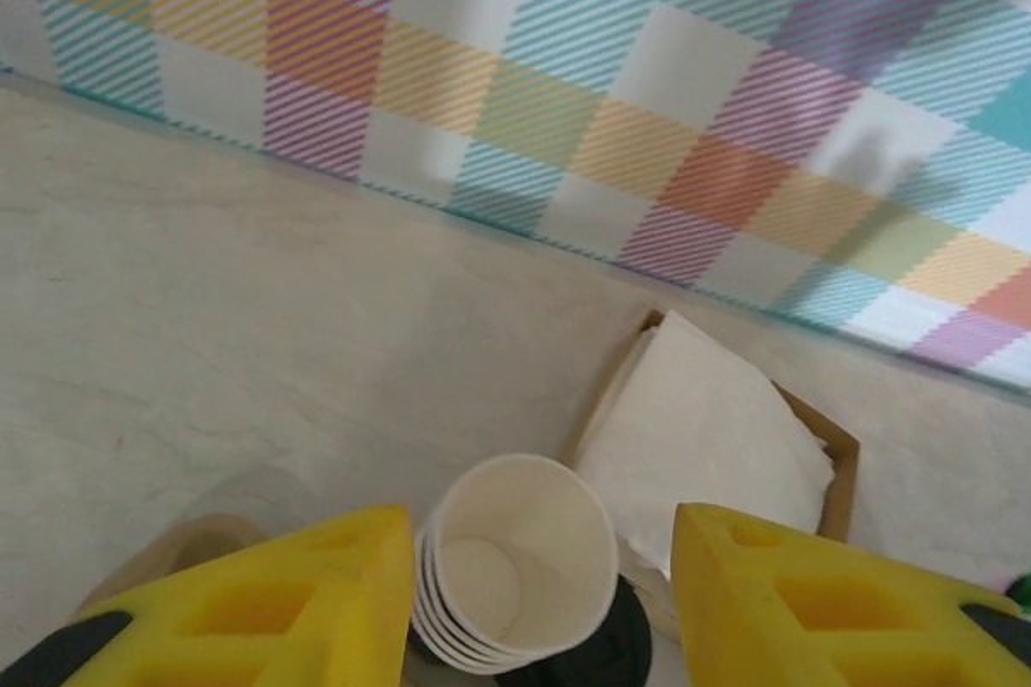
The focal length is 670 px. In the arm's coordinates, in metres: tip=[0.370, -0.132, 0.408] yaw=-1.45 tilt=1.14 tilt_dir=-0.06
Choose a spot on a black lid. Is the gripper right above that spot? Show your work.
Black lid: pixel (609, 662)
Going straight down, the gripper lands: below the picture
Error right in the picture ≈ 0.163 m
Error up in the picture ≈ 0.035 m
Picture right, in the arm's axes = (cos(yaw), sin(yaw)) = (cos(-1.45), sin(-1.45)) = (0.121, -0.993)
Picture up, in the arm's axes = (-sin(yaw), cos(yaw)) = (0.993, 0.121)
Move = error right · picture right + error up · picture up = 0.163 · (0.121, -0.993) + 0.035 · (0.993, 0.121) = (0.054, -0.158) m
Target = tip + move = (0.370, -0.132) + (0.054, -0.158) = (0.424, -0.290) m
Length of the move = √(0.054² + (-0.158)²) = 0.167 m
Lined up (within 0.02 m)? 0.167 ≥ 0.02, so no
